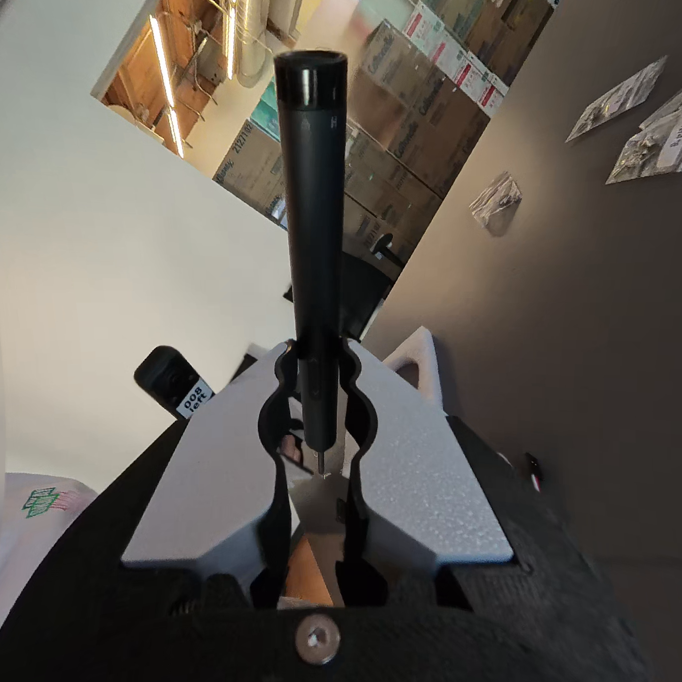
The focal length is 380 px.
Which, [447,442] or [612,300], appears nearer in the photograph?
[447,442]

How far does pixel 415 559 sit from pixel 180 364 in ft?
1.06

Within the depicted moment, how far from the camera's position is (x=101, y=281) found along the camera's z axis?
2.16m

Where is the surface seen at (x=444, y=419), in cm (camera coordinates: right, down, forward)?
(2.5, 2.0, 9.4)

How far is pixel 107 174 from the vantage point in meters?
2.16

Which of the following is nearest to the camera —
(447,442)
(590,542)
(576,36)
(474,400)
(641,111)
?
(447,442)

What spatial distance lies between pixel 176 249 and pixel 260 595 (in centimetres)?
234.1

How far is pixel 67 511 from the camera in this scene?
30.1 centimetres

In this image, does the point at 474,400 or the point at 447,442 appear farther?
the point at 474,400

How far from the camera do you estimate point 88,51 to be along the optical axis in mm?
2133

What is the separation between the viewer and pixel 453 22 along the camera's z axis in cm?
289.5

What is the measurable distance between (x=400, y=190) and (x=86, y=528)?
3.00 meters

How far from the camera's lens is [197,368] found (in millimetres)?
2335

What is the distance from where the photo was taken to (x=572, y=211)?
301 millimetres

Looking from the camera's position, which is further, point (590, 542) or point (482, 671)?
point (590, 542)

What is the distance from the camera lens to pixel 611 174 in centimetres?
28.6

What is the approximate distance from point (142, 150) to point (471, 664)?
106.14 inches

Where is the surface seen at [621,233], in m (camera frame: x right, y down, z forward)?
(0.171, -0.063, 0.249)

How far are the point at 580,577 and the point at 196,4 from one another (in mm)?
6186

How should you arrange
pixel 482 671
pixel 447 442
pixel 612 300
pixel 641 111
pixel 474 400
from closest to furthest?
pixel 482 671, pixel 447 442, pixel 612 300, pixel 474 400, pixel 641 111

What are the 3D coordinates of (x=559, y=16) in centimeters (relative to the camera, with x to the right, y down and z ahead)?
(28.6, -42.1, 55.9)

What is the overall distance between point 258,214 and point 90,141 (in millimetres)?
965

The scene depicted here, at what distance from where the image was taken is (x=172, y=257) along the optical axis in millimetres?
2275
